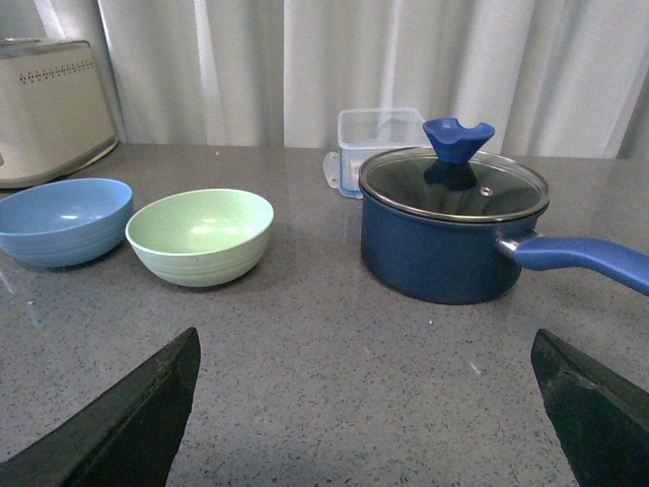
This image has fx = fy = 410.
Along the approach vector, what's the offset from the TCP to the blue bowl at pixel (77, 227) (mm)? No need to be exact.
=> About 245 mm
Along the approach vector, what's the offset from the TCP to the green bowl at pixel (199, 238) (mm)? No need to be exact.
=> About 301 mm
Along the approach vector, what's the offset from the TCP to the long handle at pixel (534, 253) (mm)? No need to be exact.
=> About 170 mm
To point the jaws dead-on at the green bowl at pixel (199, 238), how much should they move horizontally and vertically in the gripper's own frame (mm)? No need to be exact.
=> Left 143 mm, then down 137 mm
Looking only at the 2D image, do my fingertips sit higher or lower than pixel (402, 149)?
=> Lower
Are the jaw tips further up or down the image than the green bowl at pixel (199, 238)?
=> Down
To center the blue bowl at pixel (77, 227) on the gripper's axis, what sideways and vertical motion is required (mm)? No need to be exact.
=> Left 231 mm, then down 95 mm
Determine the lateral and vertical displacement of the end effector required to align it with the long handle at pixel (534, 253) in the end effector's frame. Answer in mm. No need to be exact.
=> Right 140 mm, then down 76 mm
